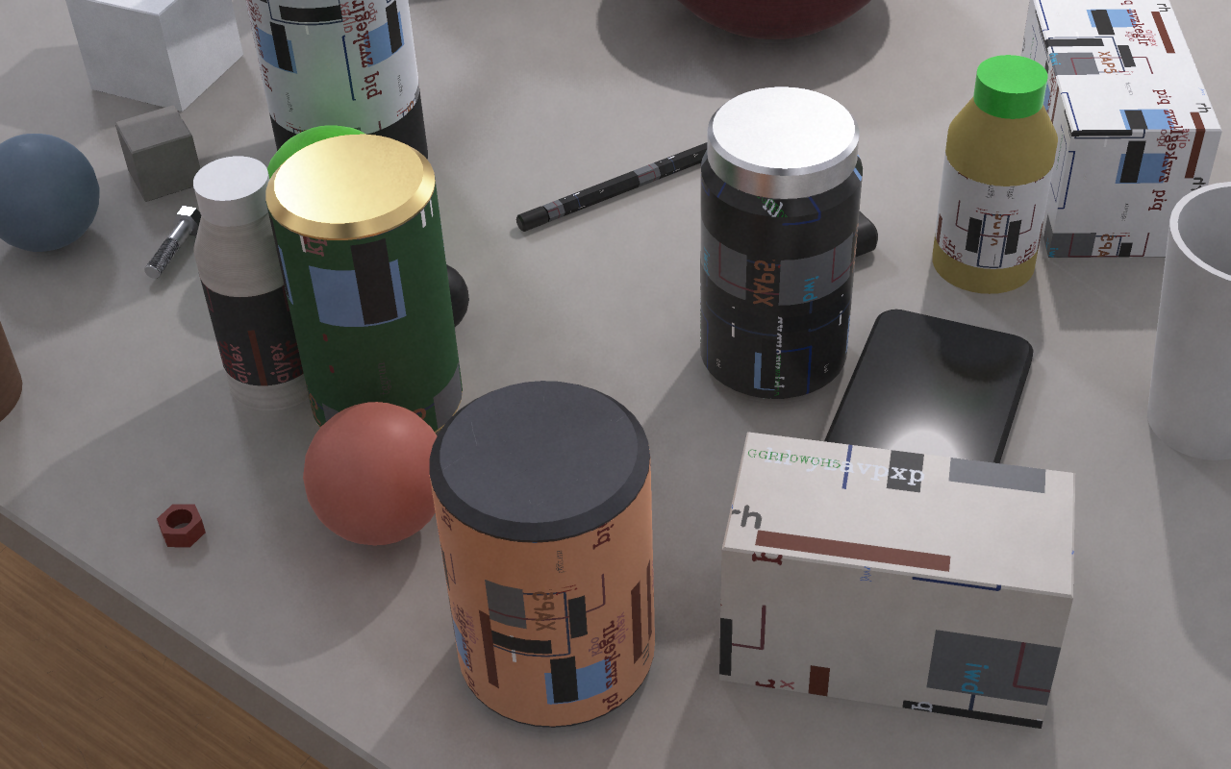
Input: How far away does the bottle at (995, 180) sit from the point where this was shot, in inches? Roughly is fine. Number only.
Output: 29
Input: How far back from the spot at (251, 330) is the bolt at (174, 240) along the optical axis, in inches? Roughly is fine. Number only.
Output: 4
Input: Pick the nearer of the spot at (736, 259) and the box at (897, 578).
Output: box at (897, 578)
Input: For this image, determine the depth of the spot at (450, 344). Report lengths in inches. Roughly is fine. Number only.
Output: 28
